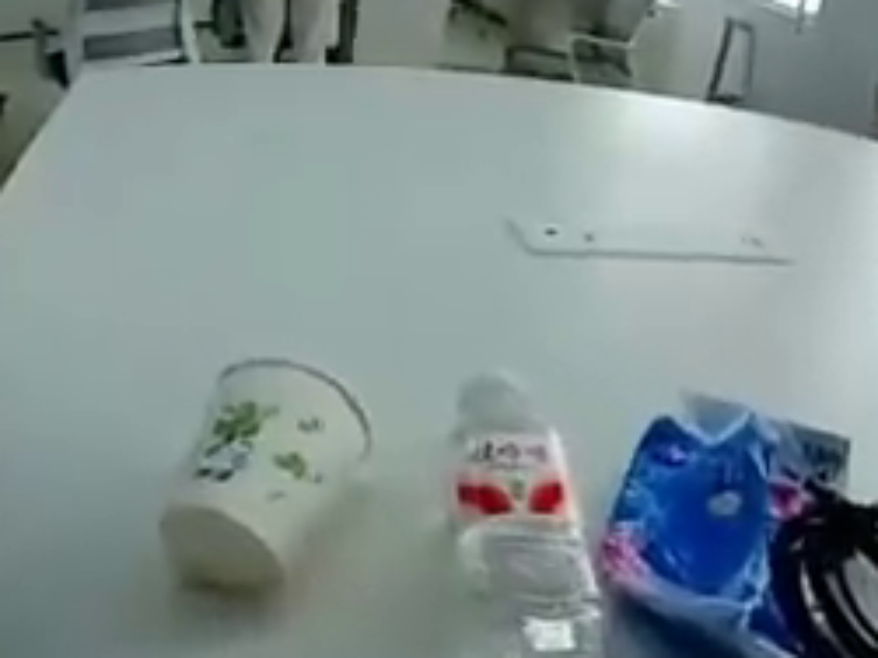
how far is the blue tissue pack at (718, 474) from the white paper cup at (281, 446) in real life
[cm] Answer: 21.0
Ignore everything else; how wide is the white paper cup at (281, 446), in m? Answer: 0.058
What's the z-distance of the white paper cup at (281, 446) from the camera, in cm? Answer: 27.0
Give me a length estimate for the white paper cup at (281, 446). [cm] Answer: 9.4
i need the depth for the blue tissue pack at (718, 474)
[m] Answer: 0.354
